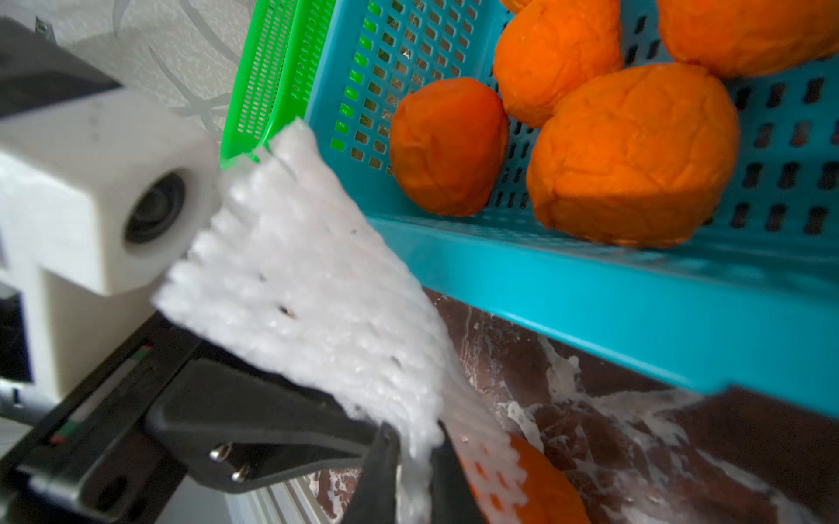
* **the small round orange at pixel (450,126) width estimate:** 6.7 centimeters
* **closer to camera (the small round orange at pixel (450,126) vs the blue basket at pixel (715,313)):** The blue basket
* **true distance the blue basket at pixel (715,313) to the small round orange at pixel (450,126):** 13.1 centimeters
